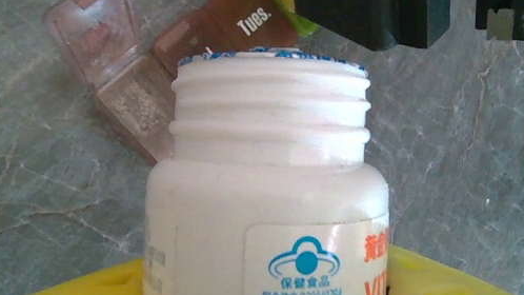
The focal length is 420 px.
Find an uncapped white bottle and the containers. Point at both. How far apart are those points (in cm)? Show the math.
Uncapped white bottle: at (267, 179), depth ~ 6.1 cm
Containers: at (154, 91), depth ~ 15.8 cm
Gap across the image ~ 4.5 cm
Depth gap = 15.8 - 6.1 = 9.7 cm
Total distance = sqrt(gap across the image**2 + depth gap**2) = sqrt(4.5**2 + 9.7**2) = 10.7 cm
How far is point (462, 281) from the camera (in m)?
0.076
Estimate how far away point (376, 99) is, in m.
0.230
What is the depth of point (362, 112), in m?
0.072
